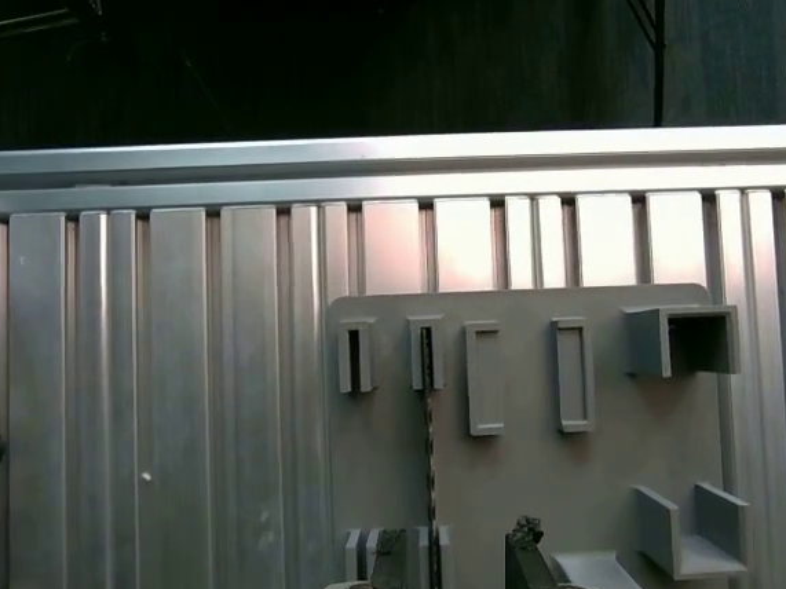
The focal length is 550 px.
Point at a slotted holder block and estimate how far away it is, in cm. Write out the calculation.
Position in the image: (715, 549)
Edges: (639, 535), (746, 528)
Size in the image = √((746 − 639)² + (535 − 528)²) = 107 px
Real size ≈ 5.0 cm
Depth = focal length × real size ÷ size in the image = 550 × 5.0 ÷ 107 = 25.7 cm
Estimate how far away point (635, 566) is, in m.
0.290
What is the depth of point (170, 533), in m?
0.294
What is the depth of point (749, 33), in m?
1.157
